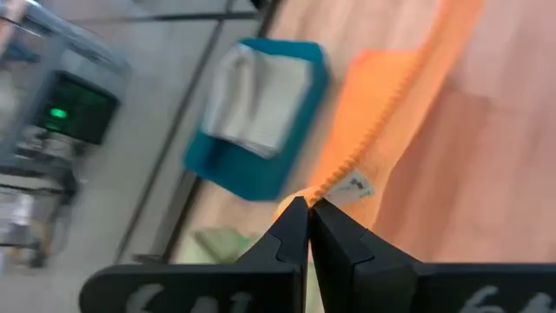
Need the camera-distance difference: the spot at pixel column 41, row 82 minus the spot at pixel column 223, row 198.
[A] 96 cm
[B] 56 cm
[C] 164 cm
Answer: [C] 164 cm
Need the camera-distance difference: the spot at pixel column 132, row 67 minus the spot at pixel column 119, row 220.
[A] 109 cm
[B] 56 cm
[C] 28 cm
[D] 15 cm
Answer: [B] 56 cm
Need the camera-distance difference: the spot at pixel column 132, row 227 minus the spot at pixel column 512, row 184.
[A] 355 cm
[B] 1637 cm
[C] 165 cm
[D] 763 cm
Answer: [C] 165 cm
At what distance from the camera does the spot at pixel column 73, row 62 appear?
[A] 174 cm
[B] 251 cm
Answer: [B] 251 cm
